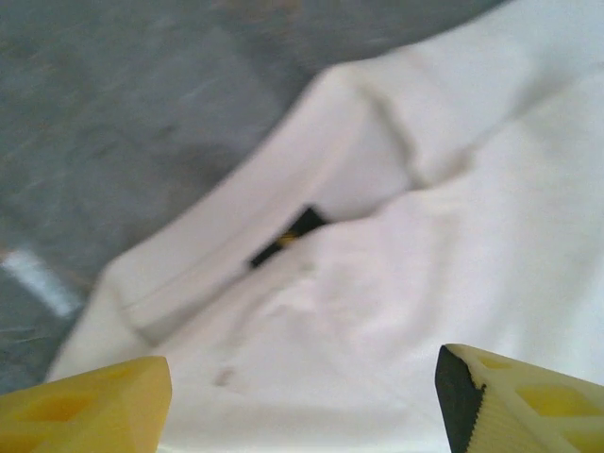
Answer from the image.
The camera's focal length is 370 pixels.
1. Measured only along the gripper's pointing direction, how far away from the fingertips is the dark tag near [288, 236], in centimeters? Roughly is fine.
Something like 8 cm.
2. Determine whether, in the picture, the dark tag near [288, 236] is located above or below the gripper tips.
The dark tag near [288, 236] appears above the gripper tips in the picture.
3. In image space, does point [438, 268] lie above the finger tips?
Yes.
